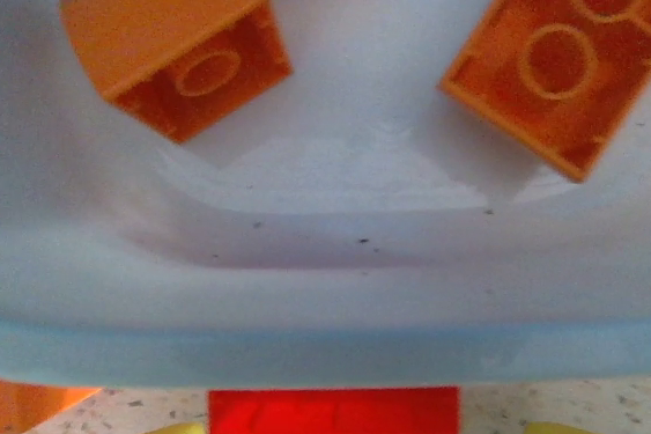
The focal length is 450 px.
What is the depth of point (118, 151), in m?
0.098
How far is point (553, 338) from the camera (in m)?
0.042
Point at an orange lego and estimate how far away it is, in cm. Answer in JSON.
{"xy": [176, 59], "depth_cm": 7.7}
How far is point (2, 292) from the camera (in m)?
0.047
